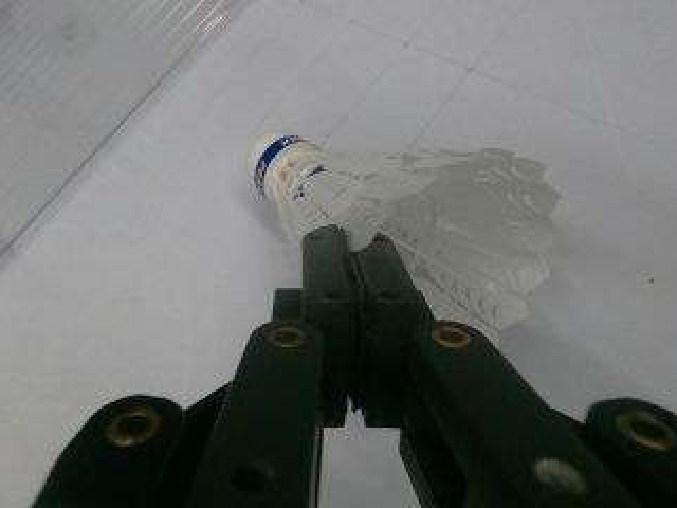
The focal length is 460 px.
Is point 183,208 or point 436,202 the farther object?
point 183,208

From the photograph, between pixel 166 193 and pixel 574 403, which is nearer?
pixel 574 403

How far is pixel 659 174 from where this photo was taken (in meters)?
0.155

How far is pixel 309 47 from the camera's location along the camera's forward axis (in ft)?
0.673

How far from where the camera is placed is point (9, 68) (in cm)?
23.9

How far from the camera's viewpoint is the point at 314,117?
0.190m

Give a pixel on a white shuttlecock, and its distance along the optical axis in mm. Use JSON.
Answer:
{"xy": [409, 212], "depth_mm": 127}

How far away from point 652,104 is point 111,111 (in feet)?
0.730

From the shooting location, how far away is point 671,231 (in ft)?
0.485

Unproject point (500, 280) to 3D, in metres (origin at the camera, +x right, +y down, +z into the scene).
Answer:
(0.043, 0.007, 0.125)

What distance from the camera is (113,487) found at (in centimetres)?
4.6

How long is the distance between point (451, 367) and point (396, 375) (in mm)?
16

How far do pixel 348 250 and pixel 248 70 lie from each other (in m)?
0.138

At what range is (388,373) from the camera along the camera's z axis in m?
0.080

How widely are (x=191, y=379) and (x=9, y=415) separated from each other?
7.7 cm

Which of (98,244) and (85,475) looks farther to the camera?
(98,244)

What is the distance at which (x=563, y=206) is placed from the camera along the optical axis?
157 mm

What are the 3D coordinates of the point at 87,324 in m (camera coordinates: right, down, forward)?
(-0.099, 0.028, 0.174)
